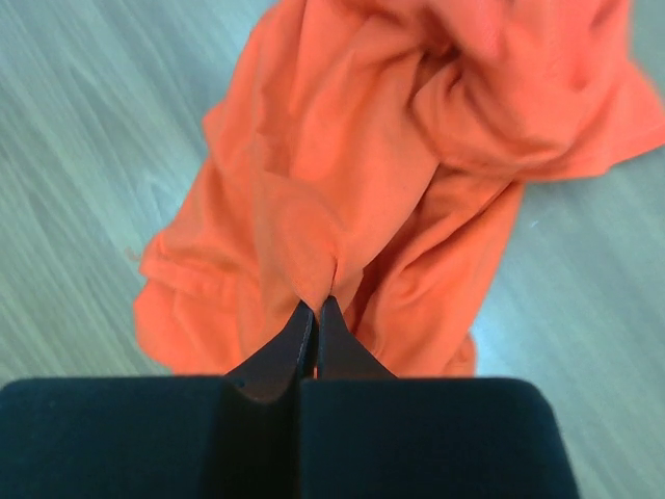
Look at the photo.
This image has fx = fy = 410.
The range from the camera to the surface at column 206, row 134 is 24 cm.
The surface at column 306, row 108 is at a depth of 21 cm.
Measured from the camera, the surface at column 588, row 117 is 22 cm away.
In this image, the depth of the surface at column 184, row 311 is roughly 24 cm.
